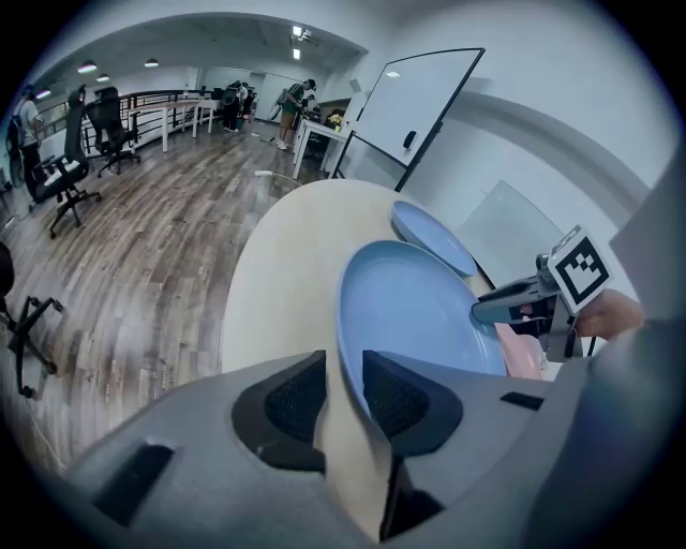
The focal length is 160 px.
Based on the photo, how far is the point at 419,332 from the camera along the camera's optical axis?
0.537 ft

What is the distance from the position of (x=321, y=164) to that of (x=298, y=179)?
1.14 m

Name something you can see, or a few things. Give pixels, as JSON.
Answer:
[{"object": "whiteboard", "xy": [419, 108]}]

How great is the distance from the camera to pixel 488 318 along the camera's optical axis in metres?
0.17

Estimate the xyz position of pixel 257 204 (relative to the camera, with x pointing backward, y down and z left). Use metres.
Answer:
(-1.383, -0.668, 0.810)

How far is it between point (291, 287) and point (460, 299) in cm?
23.7

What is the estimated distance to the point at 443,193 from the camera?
911mm

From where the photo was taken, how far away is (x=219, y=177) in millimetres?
1425

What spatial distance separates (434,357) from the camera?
154mm

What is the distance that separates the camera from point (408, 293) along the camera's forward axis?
191 millimetres

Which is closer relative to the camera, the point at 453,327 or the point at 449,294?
the point at 453,327

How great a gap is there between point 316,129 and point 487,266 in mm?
2266

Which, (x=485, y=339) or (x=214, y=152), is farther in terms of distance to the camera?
(x=214, y=152)

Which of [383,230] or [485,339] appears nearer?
[485,339]

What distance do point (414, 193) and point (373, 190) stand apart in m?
0.90

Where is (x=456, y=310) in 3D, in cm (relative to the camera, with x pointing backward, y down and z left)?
(-20.4, 5.4, -16.6)

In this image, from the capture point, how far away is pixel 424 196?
3.445 feet

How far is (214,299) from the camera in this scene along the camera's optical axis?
29.49 inches
